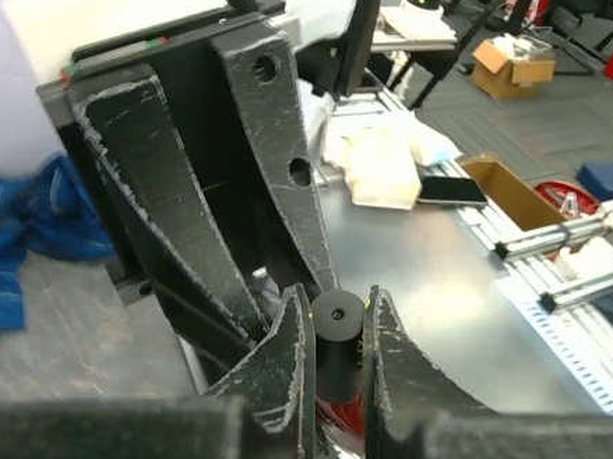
what's the real distance pixel column 546, row 109 to pixel column 571, row 152
[centimeters]
Straight-line distance, pixel column 546, row 109 to pixel column 571, row 152: 45.7cm.
I'm trying to figure out if pixel column 252, row 356 or pixel column 186, row 24 is closer to the camera. Which?
Looking at pixel column 252, row 356 and pixel column 186, row 24, the camera sits closer to pixel column 252, row 356.
If I'm looking through this camera, how far away is pixel column 87, row 175, in centimeters?
Relative to the camera, pixel column 87, row 175 sits at a depth of 16.7cm.
how far past pixel column 546, row 409 is pixel column 546, row 109, depth-wise
[centimeters]
Subtracting the depth of pixel column 546, row 409 from that of pixel column 546, row 109 gives 249.4cm.
How far away from the viewer does pixel column 119, row 57 sit, in centimeters?
The estimated depth of pixel column 119, row 57 from the camera is 15.2cm.
How far are pixel column 119, row 57 and pixel column 252, row 356 from each other, in centimeters?
The distance from pixel column 119, row 57 to pixel column 252, row 356 is 9.6cm.
